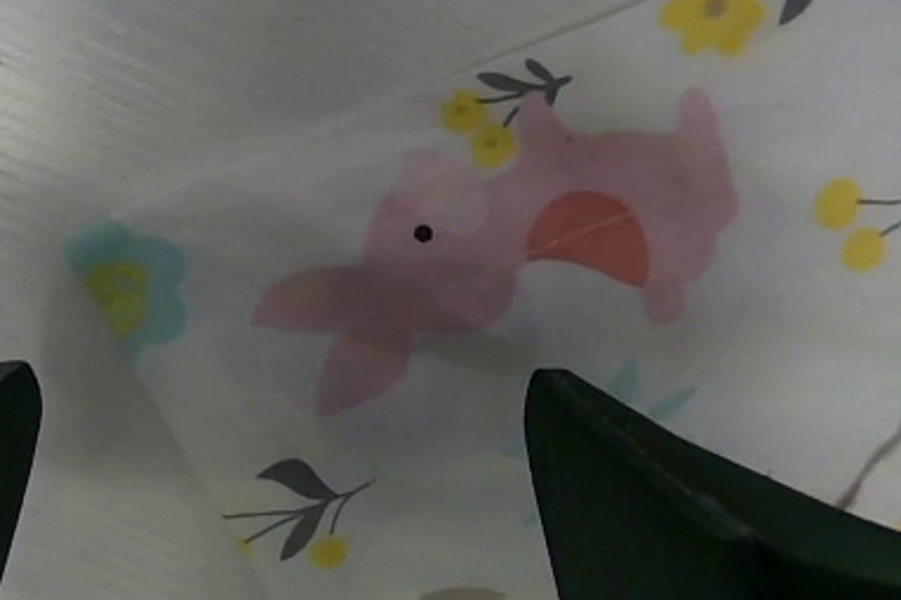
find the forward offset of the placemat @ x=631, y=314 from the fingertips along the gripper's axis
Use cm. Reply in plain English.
Along where the gripper points, the separation between its tips and the placemat @ x=631, y=314 is 1.1 centimeters.

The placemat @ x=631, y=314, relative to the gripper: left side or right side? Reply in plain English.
Relative to my fingers, the placemat @ x=631, y=314 is on my right.

